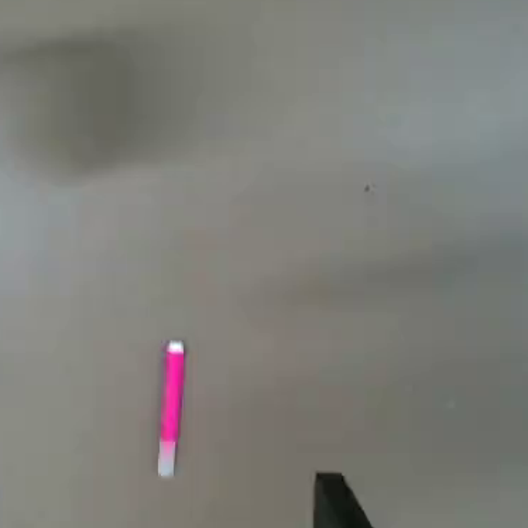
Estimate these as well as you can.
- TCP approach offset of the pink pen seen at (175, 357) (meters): 0.351
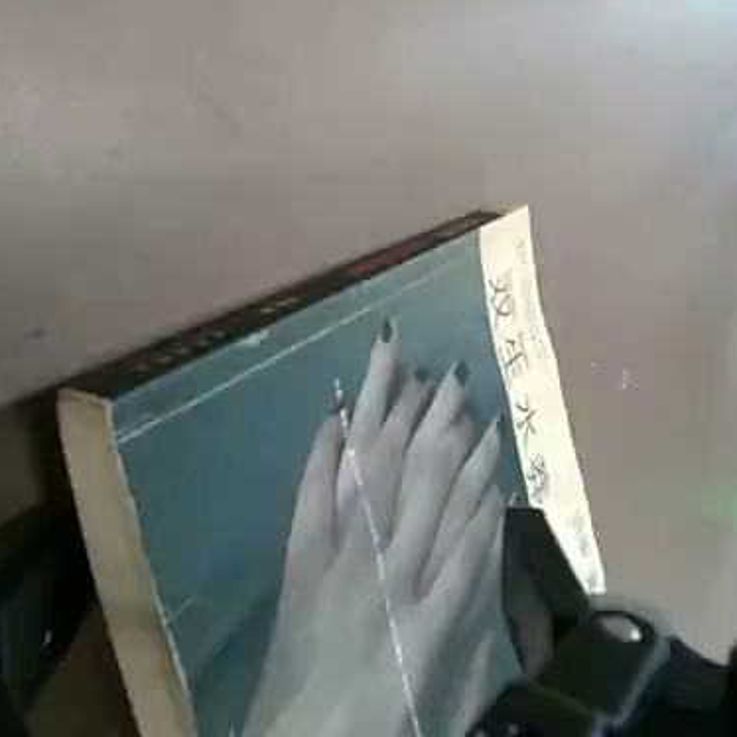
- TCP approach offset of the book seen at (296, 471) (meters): 0.009
